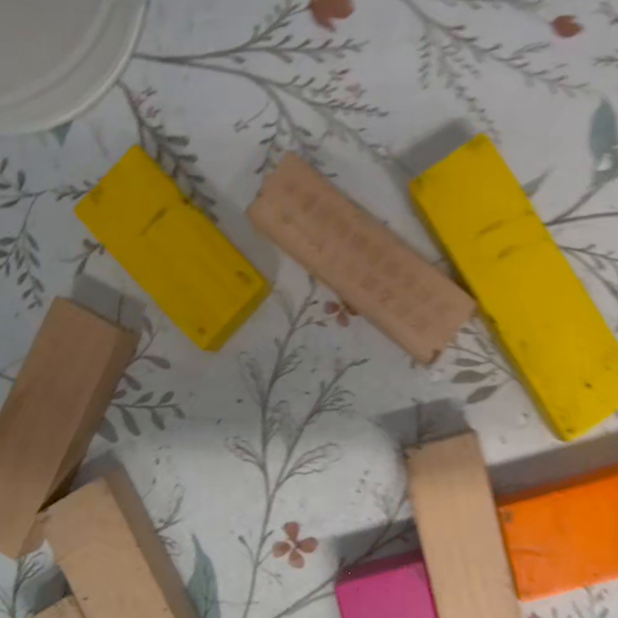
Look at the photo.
Fingers open to 0.05 m. Is the yellow block at pixel (163, 239) narrow enough for them?
Yes.
Which way, left or right, should the pink block at pixel (386, 602) be dragged across the image to reach the yellow block at pixel (163, 239)?
Left.
Measured from the yellow block at pixel (163, 239), is the pink block at pixel (386, 602) up or down in the camera frame?
Down.
